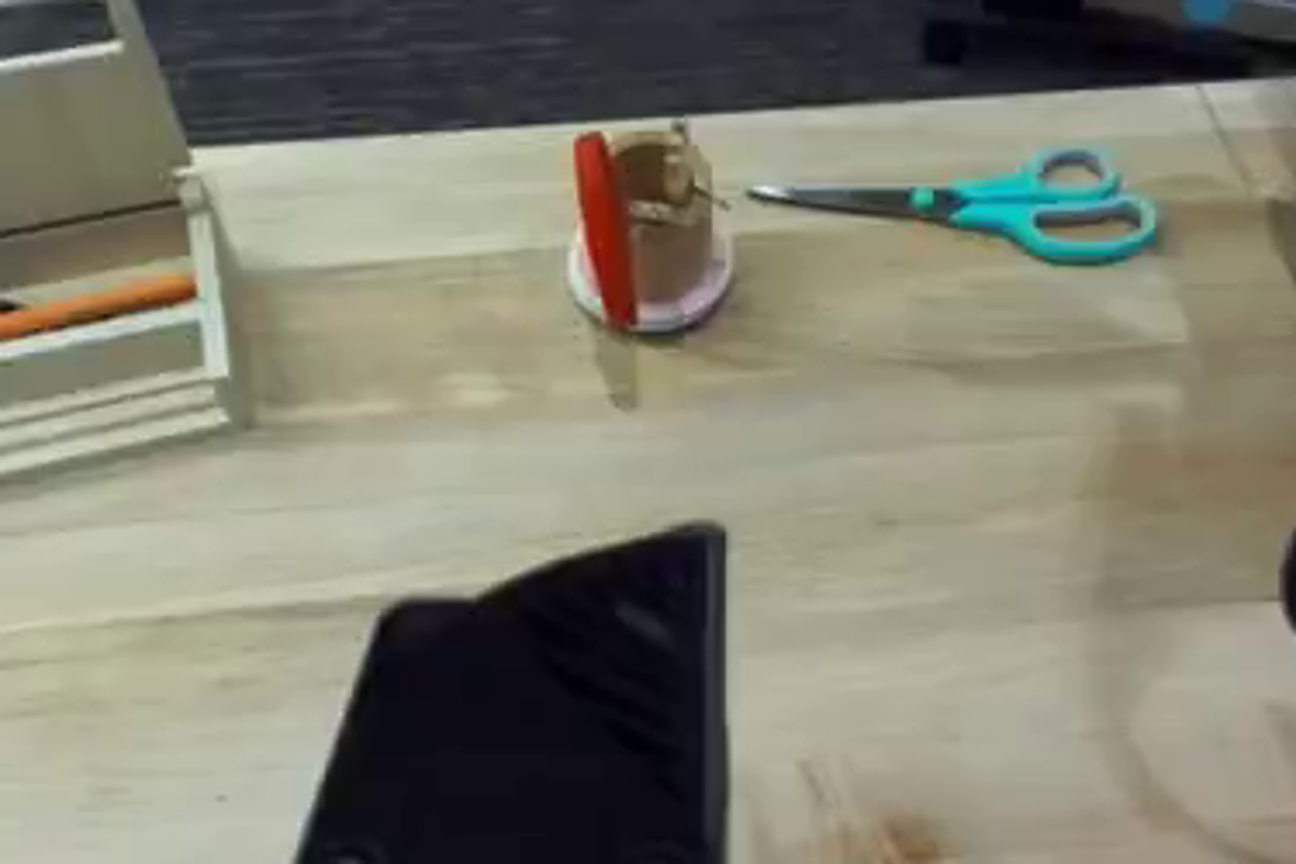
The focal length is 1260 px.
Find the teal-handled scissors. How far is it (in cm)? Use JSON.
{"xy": [1010, 205], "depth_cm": 64.2}
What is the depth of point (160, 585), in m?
0.53
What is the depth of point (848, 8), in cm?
205.7
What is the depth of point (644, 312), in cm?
59.3
